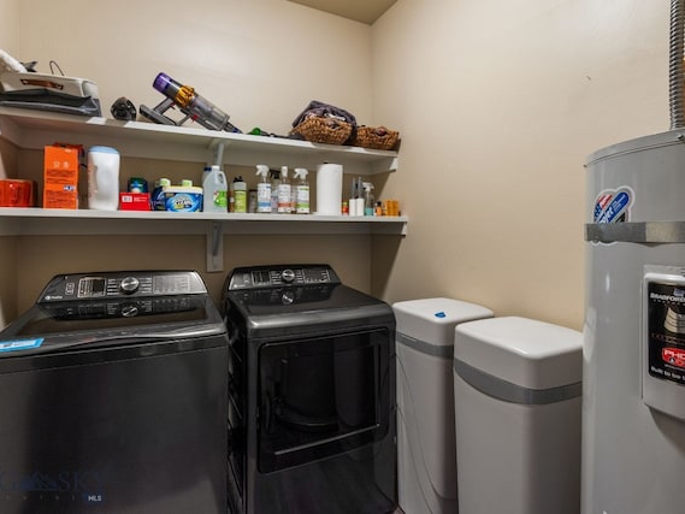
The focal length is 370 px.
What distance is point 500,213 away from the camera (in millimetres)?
1520

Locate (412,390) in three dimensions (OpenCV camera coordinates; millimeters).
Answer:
(291, 555, 1519)

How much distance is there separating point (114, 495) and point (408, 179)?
1.83 m

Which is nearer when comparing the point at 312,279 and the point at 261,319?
the point at 261,319

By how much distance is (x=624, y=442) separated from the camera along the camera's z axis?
730 millimetres

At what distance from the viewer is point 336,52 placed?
7.56ft

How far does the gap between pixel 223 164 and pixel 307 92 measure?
0.70m

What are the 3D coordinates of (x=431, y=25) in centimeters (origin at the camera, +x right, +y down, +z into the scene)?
(46, -118, 187)

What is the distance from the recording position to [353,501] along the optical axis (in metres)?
1.55

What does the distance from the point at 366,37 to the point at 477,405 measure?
2.29 m

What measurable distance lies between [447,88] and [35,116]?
1.74 meters

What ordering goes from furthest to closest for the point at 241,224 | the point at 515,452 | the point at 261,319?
the point at 241,224, the point at 261,319, the point at 515,452

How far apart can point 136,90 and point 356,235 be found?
1.43m

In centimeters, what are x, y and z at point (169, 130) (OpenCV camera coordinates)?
(-76, -56, 162)

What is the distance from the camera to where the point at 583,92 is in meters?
1.21

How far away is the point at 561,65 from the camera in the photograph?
128 cm

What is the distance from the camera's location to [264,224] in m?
2.11

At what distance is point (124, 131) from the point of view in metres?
1.65

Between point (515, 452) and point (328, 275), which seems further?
point (328, 275)

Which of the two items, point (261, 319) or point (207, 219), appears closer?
point (261, 319)

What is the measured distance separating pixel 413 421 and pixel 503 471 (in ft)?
1.57

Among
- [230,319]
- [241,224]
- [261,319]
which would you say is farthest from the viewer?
[241,224]

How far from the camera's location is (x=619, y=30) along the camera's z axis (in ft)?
3.60
